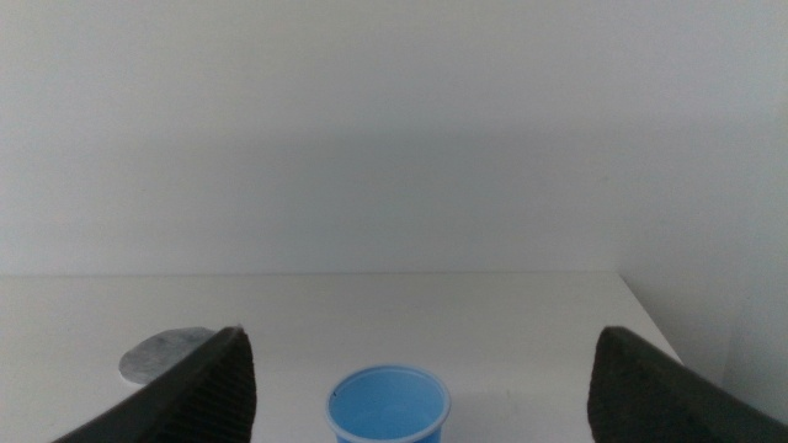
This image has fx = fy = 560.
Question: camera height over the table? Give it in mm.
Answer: 273 mm

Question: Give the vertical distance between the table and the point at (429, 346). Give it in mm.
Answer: 0 mm

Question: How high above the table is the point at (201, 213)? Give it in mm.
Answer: 81 mm

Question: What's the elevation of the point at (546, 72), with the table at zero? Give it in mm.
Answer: 229 mm

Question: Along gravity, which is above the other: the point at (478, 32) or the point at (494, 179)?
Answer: the point at (478, 32)

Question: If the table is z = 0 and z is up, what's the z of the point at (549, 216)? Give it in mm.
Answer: 71 mm

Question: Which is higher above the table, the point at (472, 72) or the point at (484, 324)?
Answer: the point at (472, 72)

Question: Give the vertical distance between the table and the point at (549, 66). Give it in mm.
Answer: 235 mm

